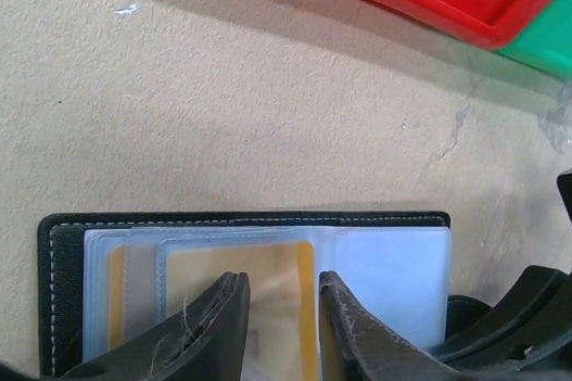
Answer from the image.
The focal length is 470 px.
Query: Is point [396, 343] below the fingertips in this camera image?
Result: yes
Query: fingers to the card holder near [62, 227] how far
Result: 6.6 cm
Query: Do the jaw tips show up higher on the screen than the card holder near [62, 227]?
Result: no
